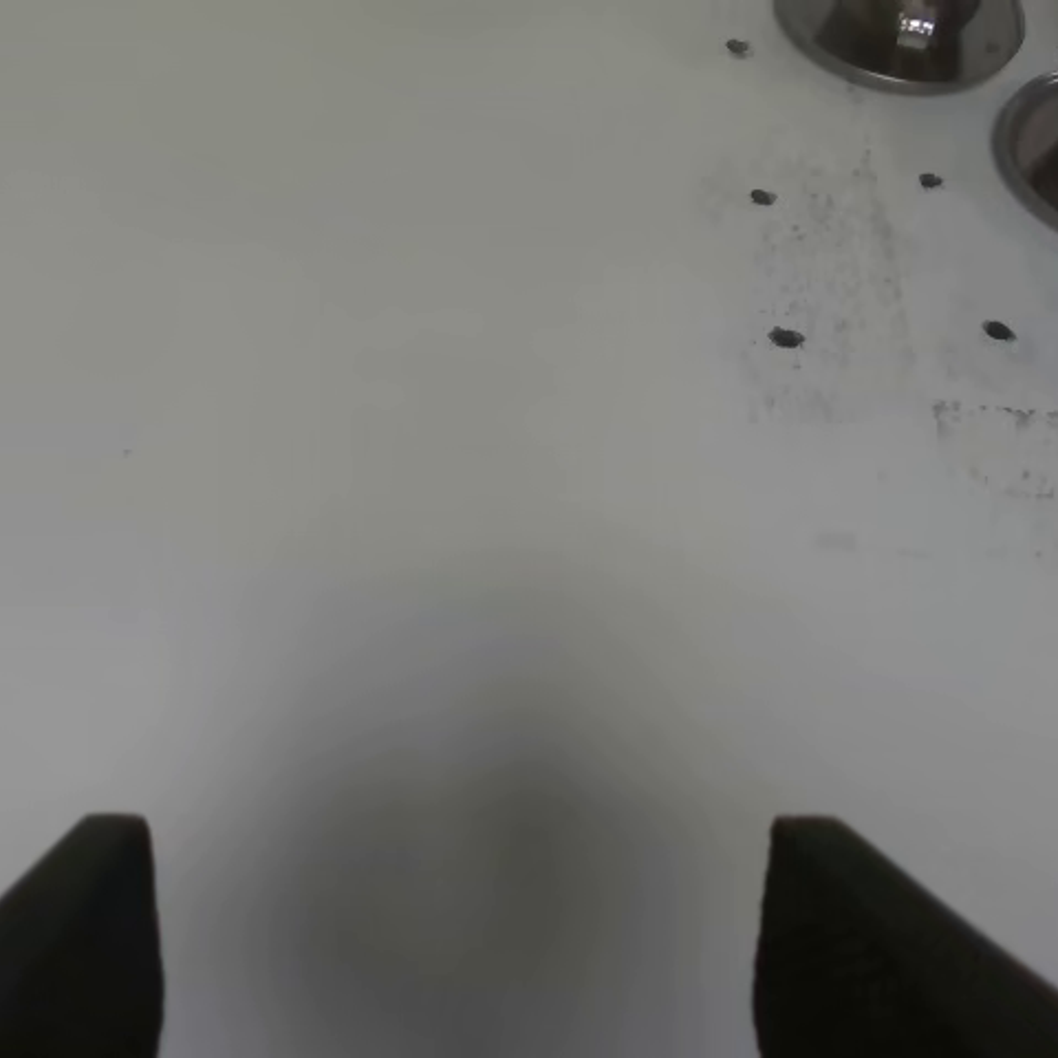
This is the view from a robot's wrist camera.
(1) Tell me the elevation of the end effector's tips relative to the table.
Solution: 18.7 centimetres
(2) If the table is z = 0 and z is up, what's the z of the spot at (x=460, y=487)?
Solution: 0.0 centimetres
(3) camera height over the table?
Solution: 30.5 centimetres
